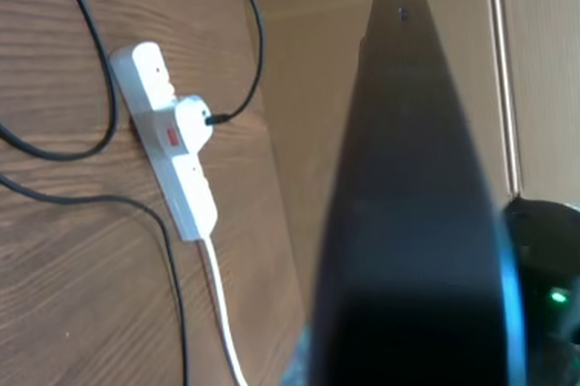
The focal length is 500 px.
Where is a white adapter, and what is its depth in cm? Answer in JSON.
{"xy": [174, 128], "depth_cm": 46.4}
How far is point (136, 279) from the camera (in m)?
0.44
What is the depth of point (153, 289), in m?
0.47
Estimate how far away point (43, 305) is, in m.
0.33
